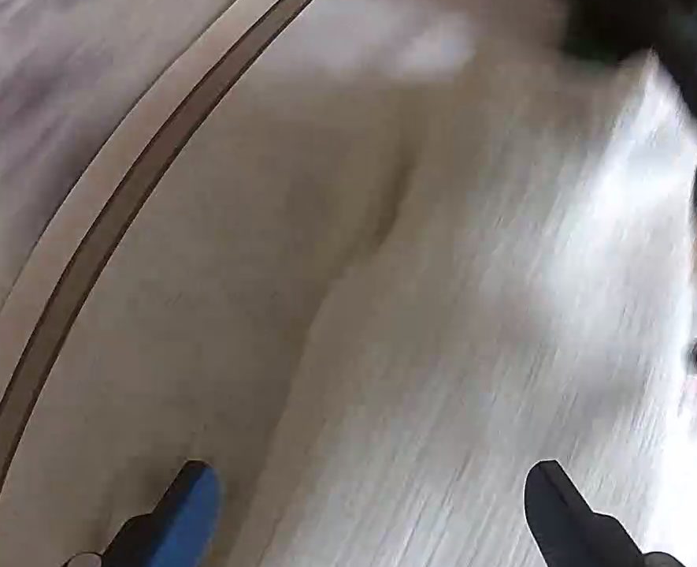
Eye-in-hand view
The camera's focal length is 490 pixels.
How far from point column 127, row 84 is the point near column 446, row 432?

About 303 mm

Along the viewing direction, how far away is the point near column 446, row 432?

About 244 mm

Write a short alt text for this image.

Close-up view from a gripper over rumpled, pale fabric with a curved contrasting stripe.

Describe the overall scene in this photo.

A pale, cream-coloured fabric with soft folds fills most of the view, with a brown stripe curving along the left side. Two dark gripper fingertips poke in at the bottom, and a blurry dark shape sits in the top right corner. The right side of the fabric is brightly lit and blurred.

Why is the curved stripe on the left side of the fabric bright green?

The curved stripe is brown, not bright green.

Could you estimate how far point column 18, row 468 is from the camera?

About 205 mm

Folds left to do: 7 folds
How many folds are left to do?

There are 7 folds left to do.

